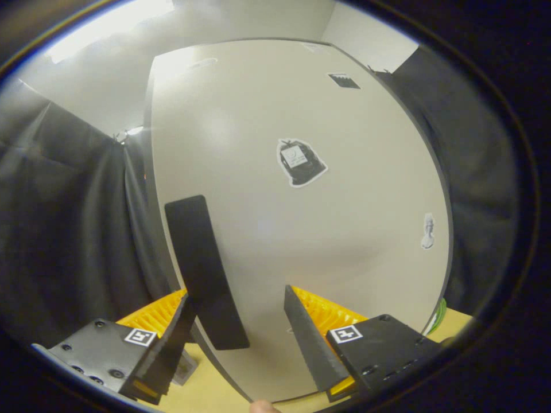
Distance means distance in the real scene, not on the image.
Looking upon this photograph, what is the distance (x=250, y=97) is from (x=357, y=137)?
0.12 meters

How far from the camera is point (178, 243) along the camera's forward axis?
0.12 meters

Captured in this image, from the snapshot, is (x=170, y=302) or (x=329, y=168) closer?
(x=170, y=302)

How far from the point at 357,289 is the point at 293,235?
9.1 centimetres

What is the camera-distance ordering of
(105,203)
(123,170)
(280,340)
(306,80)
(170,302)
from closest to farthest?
1. (170,302)
2. (280,340)
3. (306,80)
4. (105,203)
5. (123,170)

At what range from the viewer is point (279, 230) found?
0.501ft

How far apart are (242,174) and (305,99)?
128mm

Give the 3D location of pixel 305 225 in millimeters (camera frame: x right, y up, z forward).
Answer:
(26, -18, 156)

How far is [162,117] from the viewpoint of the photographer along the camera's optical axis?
154 millimetres

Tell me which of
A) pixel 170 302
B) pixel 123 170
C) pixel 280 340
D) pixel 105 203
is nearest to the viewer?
pixel 170 302

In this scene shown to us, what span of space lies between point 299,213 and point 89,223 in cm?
78.7

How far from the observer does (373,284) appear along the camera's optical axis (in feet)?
0.51

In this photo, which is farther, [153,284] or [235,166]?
[153,284]

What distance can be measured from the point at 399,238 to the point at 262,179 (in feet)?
0.52

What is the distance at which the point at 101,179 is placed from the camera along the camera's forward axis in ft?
1.87

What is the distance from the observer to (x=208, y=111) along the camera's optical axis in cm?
16.2

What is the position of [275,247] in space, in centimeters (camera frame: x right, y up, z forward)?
(0.0, -3.8, 15.0)

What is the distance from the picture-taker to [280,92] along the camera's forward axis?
0.18 metres

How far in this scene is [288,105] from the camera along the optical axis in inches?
6.86

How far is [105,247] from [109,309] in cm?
29.6

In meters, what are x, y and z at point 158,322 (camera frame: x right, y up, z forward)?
(-0.061, -0.075, 0.069)

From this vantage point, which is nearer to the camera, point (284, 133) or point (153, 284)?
point (284, 133)

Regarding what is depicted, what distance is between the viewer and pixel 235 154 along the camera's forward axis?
0.16 meters
